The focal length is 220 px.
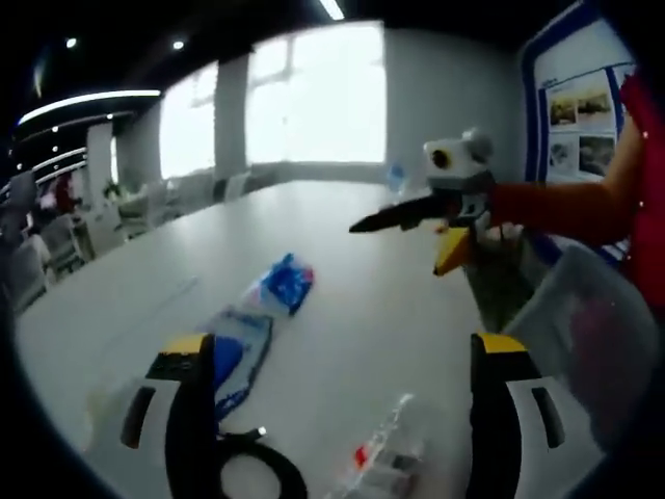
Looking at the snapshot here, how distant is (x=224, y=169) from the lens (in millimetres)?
2728

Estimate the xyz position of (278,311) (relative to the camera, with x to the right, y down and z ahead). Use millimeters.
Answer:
(-102, 109, 337)

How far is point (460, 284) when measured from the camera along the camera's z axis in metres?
0.413

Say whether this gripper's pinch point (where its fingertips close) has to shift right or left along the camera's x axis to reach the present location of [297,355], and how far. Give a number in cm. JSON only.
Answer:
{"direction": "left", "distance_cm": 5.5}

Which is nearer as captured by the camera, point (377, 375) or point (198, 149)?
point (377, 375)

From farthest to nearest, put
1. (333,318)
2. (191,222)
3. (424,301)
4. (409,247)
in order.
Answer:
(191,222) → (409,247) → (424,301) → (333,318)

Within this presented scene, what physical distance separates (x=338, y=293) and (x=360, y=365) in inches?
6.45

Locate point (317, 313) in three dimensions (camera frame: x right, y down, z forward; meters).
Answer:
(-0.039, 0.112, 0.344)

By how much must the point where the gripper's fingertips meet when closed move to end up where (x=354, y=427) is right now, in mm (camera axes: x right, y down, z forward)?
(16, 137, 43)

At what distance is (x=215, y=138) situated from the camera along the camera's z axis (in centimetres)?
258.5

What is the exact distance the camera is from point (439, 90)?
166.7 centimetres

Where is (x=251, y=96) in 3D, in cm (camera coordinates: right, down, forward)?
(-117.1, -192.9, 223.8)

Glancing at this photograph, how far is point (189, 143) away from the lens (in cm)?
274.8

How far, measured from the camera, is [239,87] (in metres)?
2.210

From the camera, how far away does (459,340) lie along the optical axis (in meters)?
0.272

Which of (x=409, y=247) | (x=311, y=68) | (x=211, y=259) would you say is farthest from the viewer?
(x=311, y=68)

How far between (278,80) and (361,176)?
5.323 feet

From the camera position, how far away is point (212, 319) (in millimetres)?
289

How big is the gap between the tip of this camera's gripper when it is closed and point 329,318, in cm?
22.0

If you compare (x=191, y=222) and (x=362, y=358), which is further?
(x=191, y=222)

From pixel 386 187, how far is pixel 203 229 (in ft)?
4.427

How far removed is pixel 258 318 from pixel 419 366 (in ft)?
0.763

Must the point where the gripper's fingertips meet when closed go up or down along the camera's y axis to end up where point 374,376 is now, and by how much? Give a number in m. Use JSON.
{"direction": "down", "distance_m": 0.110}

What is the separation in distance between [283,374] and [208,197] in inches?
98.72

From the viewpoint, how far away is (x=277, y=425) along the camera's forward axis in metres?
0.163

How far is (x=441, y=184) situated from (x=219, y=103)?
11.298 ft

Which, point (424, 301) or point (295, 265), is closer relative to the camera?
point (424, 301)
